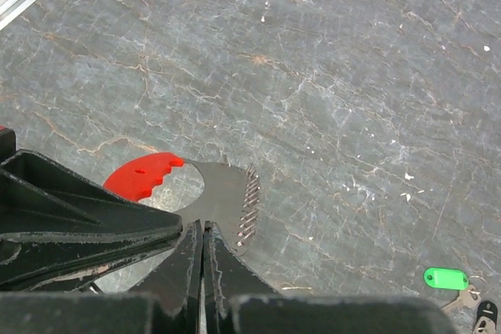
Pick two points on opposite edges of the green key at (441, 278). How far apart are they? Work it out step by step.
Physical span: about 5.0 cm
Endpoints: (423, 277), (468, 280)
Span in the image = sqrt((468 - 423)^2 + (280 - 277)^2) = 45 px
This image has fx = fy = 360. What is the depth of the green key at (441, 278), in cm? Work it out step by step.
Distance from the camera = focal length * physical span / span in the image = 360 * 5.0 / 45 = 40.0 cm
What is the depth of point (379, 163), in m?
0.434
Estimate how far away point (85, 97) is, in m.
0.447
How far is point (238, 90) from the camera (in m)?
0.449
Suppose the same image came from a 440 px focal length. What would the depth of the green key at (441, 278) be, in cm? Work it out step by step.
Distance from the camera = focal length * physical span / span in the image = 440 * 5.0 / 45 = 48.9 cm
